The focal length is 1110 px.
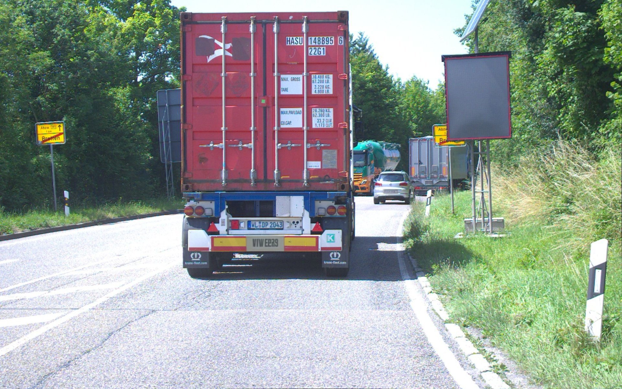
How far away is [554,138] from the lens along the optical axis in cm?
2991

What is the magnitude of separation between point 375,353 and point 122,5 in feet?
163

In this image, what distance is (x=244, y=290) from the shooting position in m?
14.7

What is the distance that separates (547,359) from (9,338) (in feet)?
16.0

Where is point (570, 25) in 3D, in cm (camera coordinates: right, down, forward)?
(578, -364, 2457)

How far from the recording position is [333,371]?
8533 millimetres

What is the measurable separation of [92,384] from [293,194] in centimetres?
1346

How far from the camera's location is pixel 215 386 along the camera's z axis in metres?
7.86

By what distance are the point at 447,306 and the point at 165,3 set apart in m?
44.4

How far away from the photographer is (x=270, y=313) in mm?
12135

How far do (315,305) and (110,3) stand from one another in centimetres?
4469

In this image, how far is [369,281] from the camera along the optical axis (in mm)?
15659

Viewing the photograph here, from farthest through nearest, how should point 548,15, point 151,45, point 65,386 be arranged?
point 151,45 > point 548,15 > point 65,386

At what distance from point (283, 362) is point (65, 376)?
1.74 m

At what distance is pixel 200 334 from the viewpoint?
10.6 m

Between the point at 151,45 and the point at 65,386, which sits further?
the point at 151,45

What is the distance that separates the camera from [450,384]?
8.13m

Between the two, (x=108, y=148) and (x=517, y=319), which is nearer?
(x=517, y=319)

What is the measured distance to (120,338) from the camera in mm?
10252

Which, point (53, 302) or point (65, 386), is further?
point (53, 302)

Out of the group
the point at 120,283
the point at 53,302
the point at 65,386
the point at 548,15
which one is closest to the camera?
the point at 65,386

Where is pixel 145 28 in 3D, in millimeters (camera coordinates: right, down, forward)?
(-7944, -7791, 53860)

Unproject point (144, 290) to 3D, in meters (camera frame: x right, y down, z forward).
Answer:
(-2.14, 1.30, 14.45)
